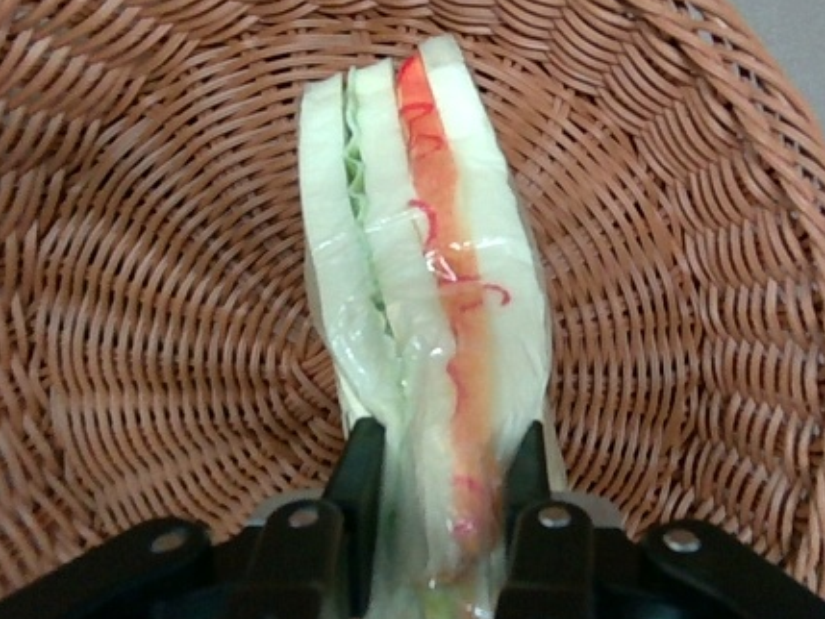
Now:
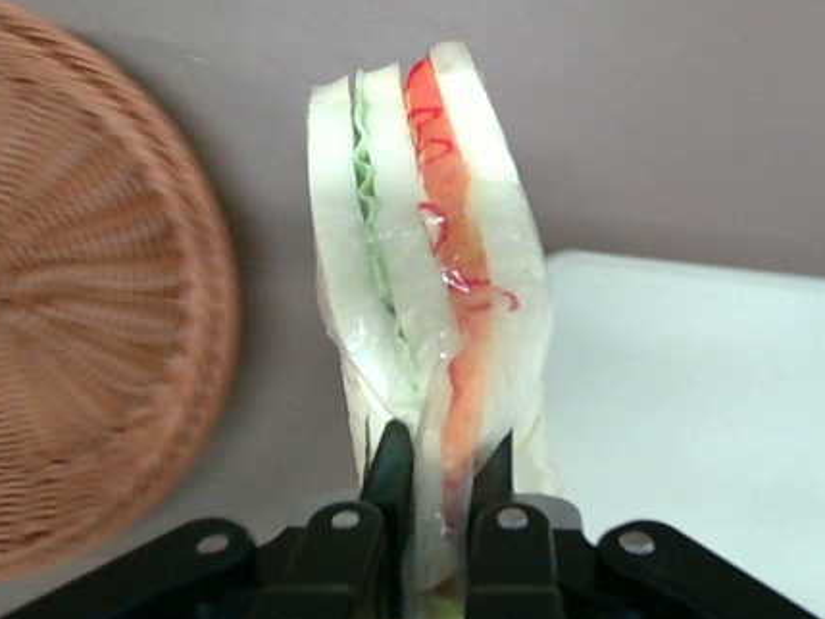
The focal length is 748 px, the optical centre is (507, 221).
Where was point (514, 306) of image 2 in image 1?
moved
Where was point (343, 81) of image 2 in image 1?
moved
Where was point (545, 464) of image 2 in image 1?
moved
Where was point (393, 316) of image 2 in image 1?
moved
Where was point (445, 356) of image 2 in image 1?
moved
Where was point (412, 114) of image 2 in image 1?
moved
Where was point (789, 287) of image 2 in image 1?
out of view
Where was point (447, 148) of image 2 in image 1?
moved
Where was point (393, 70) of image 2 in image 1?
moved
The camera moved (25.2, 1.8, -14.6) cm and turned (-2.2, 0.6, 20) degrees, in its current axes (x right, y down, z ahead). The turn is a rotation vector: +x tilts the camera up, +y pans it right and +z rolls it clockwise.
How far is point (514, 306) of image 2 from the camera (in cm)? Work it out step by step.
Match in image 1: it moved, so can't triangulate
Depth by eye ~ 15.6 cm
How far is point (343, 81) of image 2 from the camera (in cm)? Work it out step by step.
Match in image 1: it moved, so can't triangulate
Depth by eye ~ 20.3 cm
